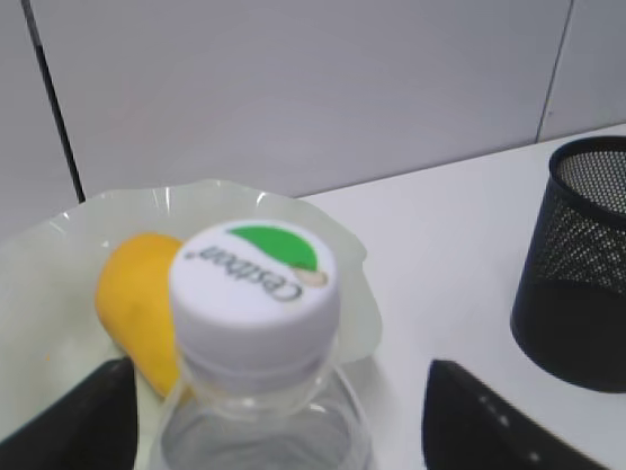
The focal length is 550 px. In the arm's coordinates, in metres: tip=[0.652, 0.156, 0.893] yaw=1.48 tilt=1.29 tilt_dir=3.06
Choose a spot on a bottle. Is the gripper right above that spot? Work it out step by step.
Bottle: at (261, 455)
Spot straight below the gripper: (278, 415)
Error right in the image ≈ -0.003 m
Error up in the image ≈ -0.006 m
Image right, in the arm's axes = (cos(yaw), sin(yaw)) = (cos(1.48), sin(1.48)) = (0.091, 0.996)
Image up, in the arm's axes = (-sin(yaw), cos(yaw)) = (-0.996, 0.091)
Move = error right × image right + error up × image up = -0.003 × (0.091, 0.996) + (-0.006) × (-0.996, 0.091) = (0.006, -0.004) m
Target = tip + move = (0.652, 0.156) + (0.006, -0.004) = (0.658, 0.152) m
Length of the move = √(0.006² + (-0.004)²) = 0.007 m
Lined up (within 0.02 m)? 0.007 < 0.02, so yes
